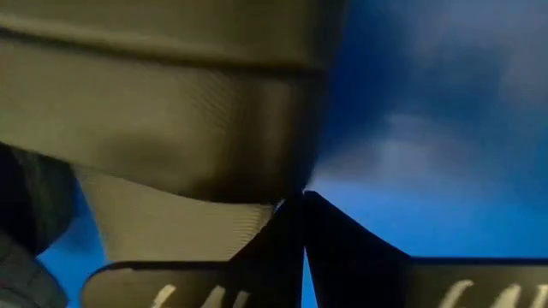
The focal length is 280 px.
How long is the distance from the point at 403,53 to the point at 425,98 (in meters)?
0.020

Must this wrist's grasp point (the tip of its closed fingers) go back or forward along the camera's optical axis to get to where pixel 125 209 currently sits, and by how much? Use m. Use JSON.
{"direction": "forward", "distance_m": 0.024}

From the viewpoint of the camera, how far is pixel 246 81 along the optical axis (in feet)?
0.284

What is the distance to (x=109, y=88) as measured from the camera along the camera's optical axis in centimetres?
9.4

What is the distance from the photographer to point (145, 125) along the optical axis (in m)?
0.097

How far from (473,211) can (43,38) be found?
185 mm

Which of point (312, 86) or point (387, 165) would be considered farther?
point (387, 165)

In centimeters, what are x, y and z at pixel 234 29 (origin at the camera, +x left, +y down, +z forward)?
(1.3, -3.7, 8.2)

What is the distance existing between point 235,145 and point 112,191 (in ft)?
0.250

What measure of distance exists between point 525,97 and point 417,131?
3.7 cm

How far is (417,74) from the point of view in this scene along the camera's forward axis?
0.346 ft

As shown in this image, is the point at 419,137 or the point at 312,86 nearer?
the point at 312,86

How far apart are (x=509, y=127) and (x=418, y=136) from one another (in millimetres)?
33

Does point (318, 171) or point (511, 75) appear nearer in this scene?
point (511, 75)

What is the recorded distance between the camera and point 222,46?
8.4cm

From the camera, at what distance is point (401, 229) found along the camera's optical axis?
0.464ft

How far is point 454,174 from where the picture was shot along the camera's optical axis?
12.1 cm

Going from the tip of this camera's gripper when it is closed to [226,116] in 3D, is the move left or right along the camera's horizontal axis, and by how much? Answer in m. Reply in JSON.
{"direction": "left", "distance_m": 0.028}

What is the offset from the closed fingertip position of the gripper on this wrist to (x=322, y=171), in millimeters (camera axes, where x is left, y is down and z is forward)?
(-11, -10, 28)

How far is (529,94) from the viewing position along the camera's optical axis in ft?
0.330

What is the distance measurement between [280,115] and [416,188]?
0.078m

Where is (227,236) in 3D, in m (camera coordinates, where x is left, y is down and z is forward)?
(0.022, 0.035, 0.121)

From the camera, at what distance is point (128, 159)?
0.337 ft

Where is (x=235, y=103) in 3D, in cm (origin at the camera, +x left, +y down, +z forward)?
(1.4, -1.7, 8.9)

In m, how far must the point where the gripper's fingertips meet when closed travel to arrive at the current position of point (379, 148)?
0.043
